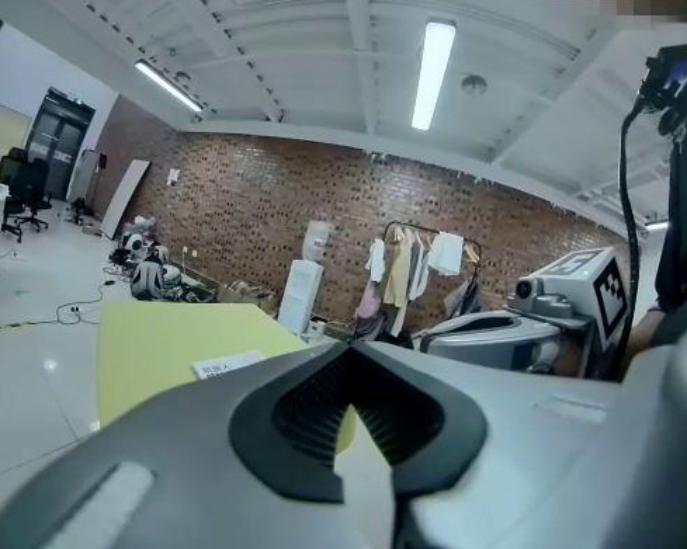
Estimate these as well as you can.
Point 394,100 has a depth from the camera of one hundred ninety-five centimetres.
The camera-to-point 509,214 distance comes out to two hundred twenty-five centimetres.
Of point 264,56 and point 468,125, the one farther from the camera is point 468,125.
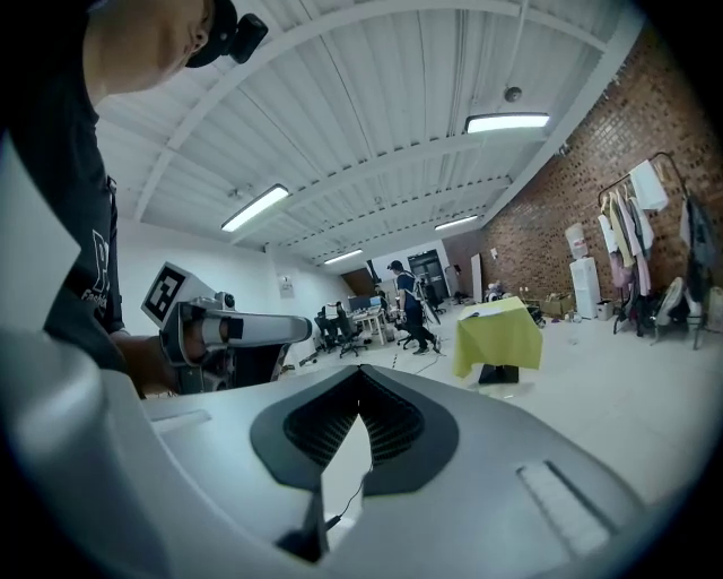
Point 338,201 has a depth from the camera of two hundred ninety-two centimetres.
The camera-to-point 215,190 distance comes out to one hundred sixty-nine centimetres.
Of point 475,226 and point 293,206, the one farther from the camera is point 475,226.
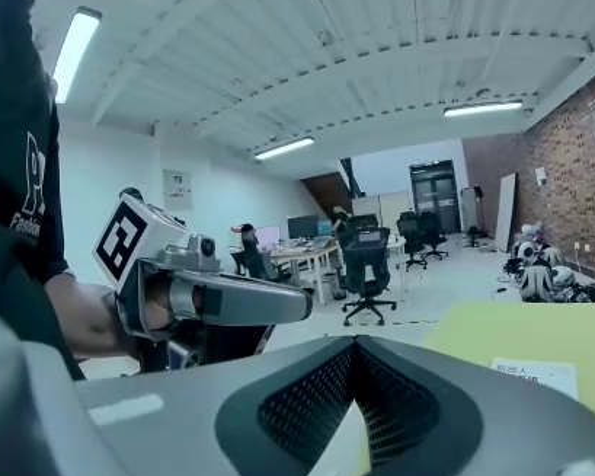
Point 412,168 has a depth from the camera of four hundred ninety-two centimetres.
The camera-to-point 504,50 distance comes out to one hundred twenty-five centimetres.
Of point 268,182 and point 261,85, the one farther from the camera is point 268,182.
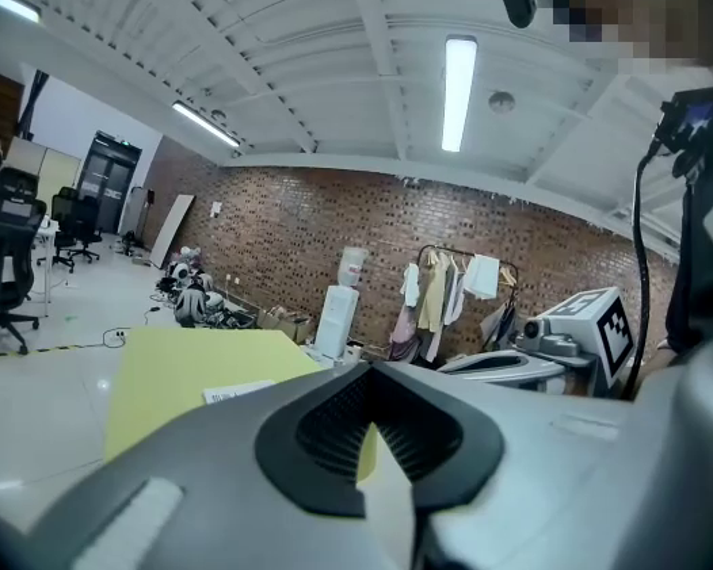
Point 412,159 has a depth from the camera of two hundred forty-one centimetres.
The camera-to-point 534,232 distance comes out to one hundred ninety-seven centimetres.
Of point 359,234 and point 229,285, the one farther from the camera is point 229,285.
